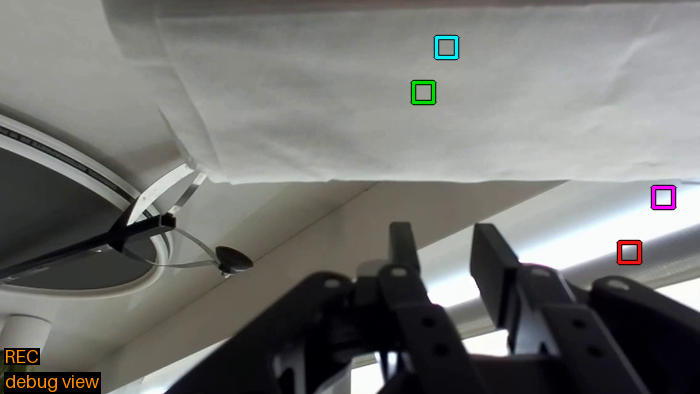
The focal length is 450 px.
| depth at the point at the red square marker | 14 inches. |
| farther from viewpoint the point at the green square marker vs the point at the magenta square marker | The point at the magenta square marker. |
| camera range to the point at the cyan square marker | 5 inches. |
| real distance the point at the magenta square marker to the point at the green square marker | 11 inches. |
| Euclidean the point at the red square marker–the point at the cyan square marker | 12 inches. |
